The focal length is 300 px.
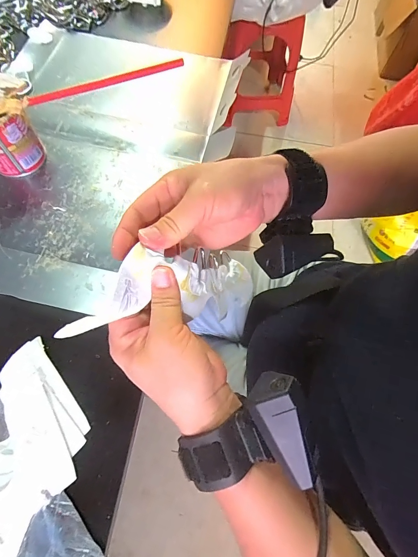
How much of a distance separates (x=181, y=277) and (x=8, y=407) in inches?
7.74

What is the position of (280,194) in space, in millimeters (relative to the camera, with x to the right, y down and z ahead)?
(54, -64, 229)

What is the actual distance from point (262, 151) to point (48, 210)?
1.300 metres

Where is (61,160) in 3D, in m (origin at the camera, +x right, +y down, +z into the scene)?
(-0.187, -0.150, 0.380)

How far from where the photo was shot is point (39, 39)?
0.459 metres

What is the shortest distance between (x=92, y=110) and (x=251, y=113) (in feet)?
3.988

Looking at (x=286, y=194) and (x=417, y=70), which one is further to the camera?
(x=417, y=70)

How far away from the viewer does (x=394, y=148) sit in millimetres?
253

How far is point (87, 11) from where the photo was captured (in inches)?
19.23

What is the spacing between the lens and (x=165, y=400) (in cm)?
19.2

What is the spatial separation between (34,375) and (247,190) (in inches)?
9.41

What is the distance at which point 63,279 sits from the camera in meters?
0.313

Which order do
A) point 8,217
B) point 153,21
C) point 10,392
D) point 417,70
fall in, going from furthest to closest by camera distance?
point 417,70 → point 153,21 → point 8,217 → point 10,392

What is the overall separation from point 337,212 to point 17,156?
354 millimetres

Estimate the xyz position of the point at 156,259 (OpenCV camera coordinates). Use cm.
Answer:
(-3.6, -1.3, 20.8)

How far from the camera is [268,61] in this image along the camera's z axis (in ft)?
4.931

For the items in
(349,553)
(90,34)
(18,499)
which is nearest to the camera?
(349,553)

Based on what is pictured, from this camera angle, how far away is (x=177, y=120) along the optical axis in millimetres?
415

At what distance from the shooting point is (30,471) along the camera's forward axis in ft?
0.793

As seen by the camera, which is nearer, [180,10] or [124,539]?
[180,10]

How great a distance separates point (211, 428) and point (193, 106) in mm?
422

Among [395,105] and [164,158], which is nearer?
[164,158]

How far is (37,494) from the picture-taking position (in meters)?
0.238
